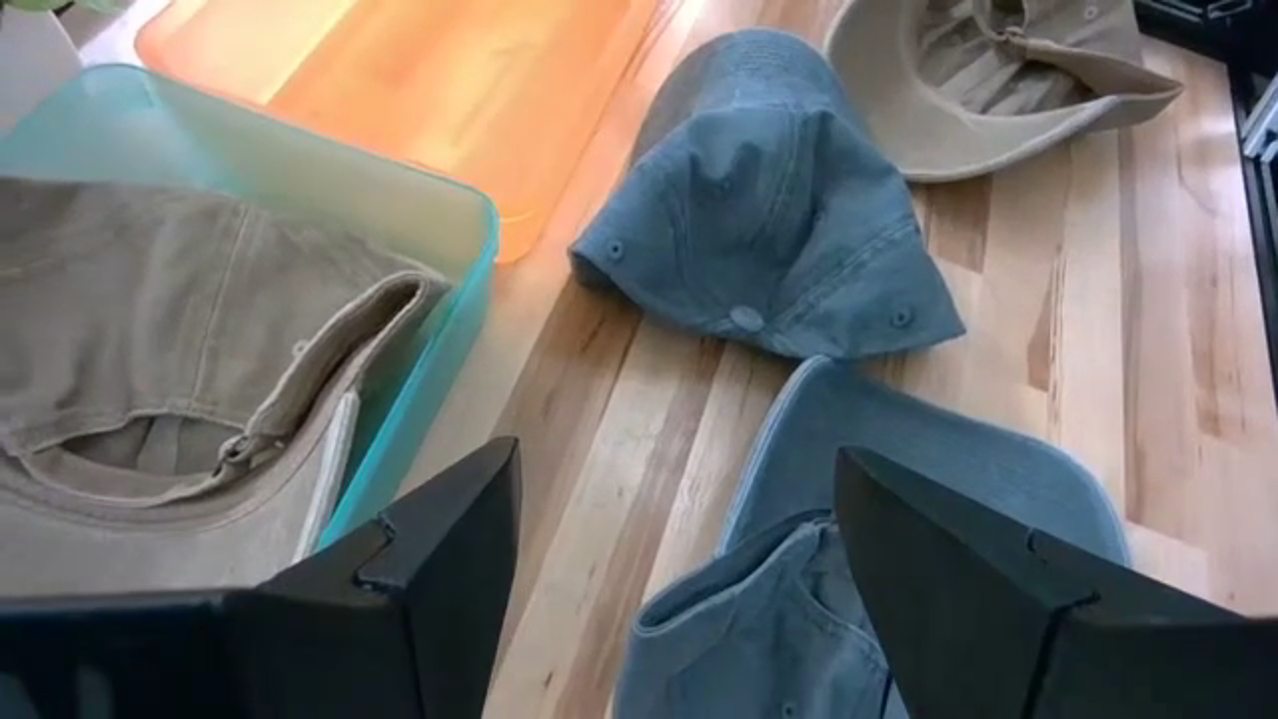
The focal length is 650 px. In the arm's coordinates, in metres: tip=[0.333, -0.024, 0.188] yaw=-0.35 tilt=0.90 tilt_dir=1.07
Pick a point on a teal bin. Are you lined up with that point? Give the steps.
Teal bin: at (130, 128)
Where the gripper would land, going straight down: (588, 639)
Offset right in the image ≈ -0.219 m
Offset up in the image ≈ 0.199 m
Image right, in the arm's axes = (cos(yaw), sin(yaw)) = (cos(-0.35), sin(-0.35)) = (0.939, -0.343)
Image up, in the arm's axes = (-sin(yaw), cos(yaw)) = (0.343, 0.939)
Move = offset right × image right + offset up × image up = -0.219 × (0.939, -0.343) + 0.199 × (0.343, 0.939) = (-0.137, 0.262) m
New position = tip + move = (0.333, -0.024) + (-0.137, 0.262) = (0.196, 0.238) m
Distance to move = √((-0.137)² + 0.262²) = 0.296 m
Lined up (within 0.02 m)? 0.296 ≥ 0.02, so no
